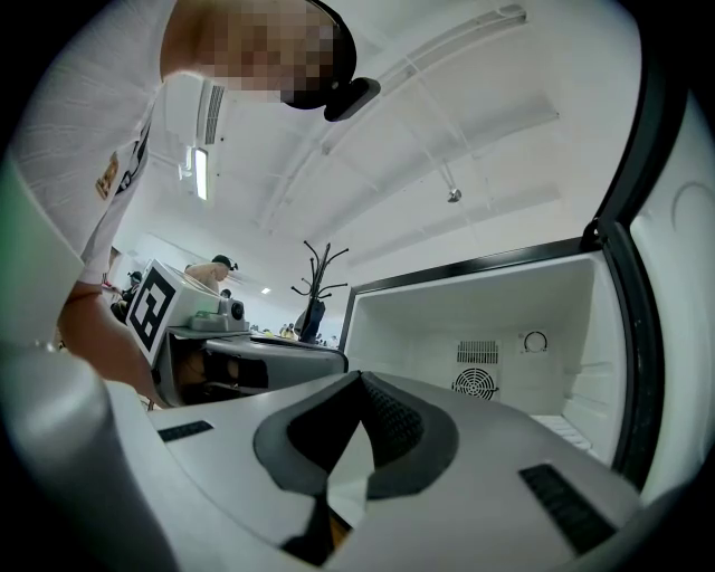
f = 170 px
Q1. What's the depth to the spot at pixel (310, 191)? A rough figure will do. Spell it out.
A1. two hundred sixty-seven centimetres

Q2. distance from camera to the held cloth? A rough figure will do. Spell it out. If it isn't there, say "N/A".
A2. N/A

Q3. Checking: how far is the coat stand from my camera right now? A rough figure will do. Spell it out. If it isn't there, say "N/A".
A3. one hundred sixteen centimetres

